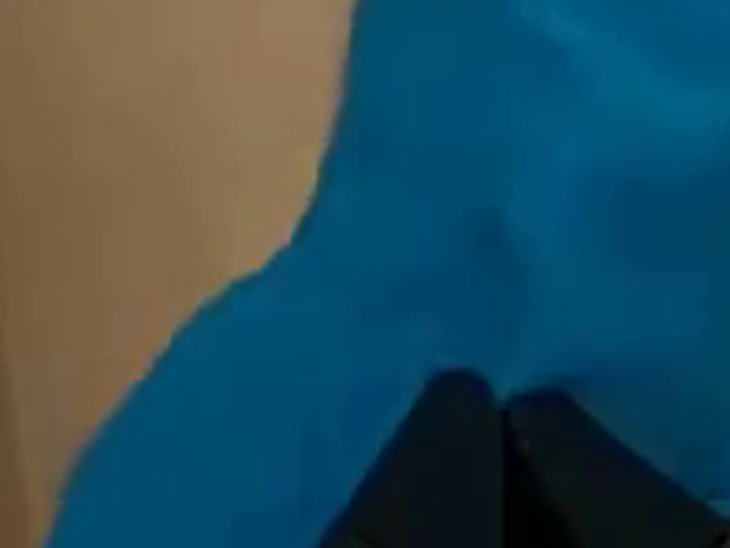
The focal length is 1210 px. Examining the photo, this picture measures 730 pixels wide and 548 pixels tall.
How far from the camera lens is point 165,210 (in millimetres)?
311

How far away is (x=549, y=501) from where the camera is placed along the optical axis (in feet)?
0.268

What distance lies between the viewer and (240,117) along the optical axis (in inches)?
12.58

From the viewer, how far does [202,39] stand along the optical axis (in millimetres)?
325

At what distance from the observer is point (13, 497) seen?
0.289 m

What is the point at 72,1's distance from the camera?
0.323 meters

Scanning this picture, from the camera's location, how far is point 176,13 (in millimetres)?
326

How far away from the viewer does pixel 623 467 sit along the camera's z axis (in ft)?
0.278
